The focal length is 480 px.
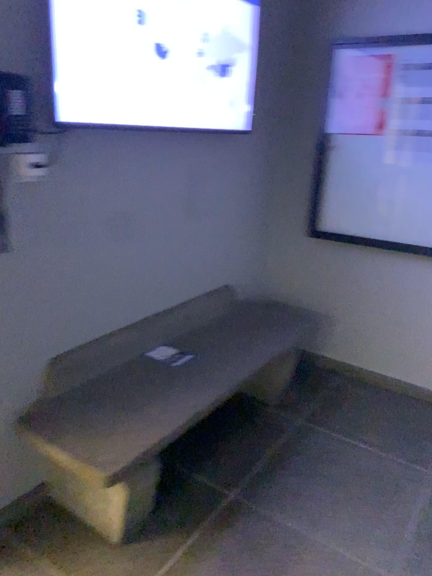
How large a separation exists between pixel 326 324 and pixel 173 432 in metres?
1.66

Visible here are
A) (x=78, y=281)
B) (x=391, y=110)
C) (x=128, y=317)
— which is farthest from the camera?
(x=391, y=110)

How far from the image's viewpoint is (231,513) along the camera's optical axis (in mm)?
1947

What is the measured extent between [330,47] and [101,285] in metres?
1.87

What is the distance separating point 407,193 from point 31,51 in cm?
200

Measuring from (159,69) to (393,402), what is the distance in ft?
7.28

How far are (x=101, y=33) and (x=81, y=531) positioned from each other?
1.86m

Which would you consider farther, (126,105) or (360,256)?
(360,256)

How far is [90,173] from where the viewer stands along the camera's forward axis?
1.91m

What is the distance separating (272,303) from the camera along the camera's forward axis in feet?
10.6

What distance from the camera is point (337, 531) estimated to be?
1.89 metres

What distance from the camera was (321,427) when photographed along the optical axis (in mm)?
2545

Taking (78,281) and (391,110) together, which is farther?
(391,110)

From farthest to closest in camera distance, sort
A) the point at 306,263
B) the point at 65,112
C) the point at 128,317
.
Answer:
1. the point at 306,263
2. the point at 128,317
3. the point at 65,112

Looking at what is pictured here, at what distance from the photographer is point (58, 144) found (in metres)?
1.76

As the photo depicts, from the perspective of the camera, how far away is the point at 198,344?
7.93 feet

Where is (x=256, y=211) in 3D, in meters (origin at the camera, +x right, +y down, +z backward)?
(0.27, -0.46, -3.11)

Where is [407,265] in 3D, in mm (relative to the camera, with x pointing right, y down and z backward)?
(1105, -93, -2740)

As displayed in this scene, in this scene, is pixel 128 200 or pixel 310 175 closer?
pixel 128 200

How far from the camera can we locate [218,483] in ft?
6.91

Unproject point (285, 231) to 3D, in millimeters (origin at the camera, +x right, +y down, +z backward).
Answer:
(463, -327, -3125)

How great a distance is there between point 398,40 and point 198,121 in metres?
1.17

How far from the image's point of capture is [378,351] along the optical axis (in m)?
2.96
